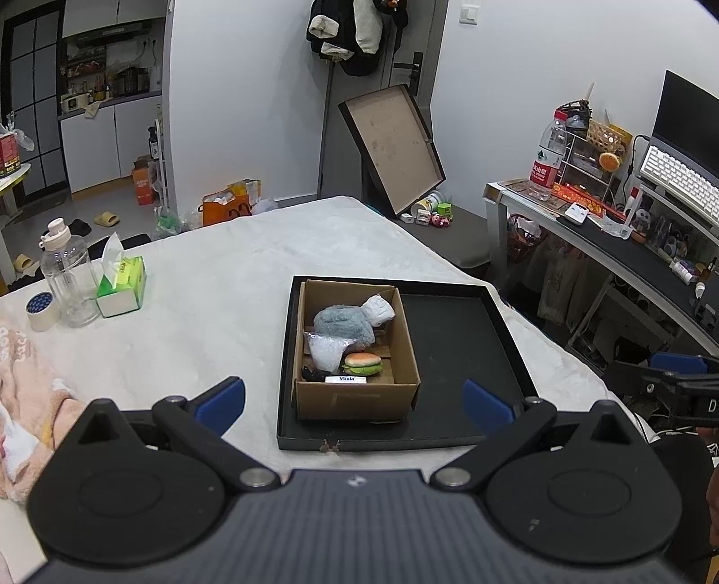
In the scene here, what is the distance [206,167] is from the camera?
155.9 cm

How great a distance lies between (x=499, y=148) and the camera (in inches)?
42.08

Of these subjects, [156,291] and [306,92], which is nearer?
[156,291]

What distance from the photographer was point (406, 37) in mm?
1163

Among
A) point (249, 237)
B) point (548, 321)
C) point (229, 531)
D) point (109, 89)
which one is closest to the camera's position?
point (229, 531)

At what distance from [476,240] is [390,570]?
3.615 feet

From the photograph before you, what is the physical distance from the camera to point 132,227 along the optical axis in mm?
1682

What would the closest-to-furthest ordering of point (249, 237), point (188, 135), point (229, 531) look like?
point (229, 531) → point (249, 237) → point (188, 135)

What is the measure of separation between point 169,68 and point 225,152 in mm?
579

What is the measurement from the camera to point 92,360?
46.7 cm

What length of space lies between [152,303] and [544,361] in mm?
812

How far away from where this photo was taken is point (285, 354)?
507 millimetres

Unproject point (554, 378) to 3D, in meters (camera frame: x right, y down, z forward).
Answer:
(0.385, 0.155, 0.551)

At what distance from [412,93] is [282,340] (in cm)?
127.5

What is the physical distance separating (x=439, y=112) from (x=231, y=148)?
1.083m

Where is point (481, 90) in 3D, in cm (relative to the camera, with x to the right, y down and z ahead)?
(47.8, -79.2, 102.1)

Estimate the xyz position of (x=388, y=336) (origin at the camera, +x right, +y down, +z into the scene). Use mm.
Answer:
(56, 62, 556)

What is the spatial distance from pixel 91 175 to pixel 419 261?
275.4 centimetres

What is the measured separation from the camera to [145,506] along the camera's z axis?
44 millimetres

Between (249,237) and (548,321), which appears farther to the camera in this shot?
(548,321)

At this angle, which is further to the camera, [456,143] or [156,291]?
[456,143]

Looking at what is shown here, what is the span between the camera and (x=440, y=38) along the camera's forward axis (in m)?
1.042

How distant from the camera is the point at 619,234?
2.032 feet
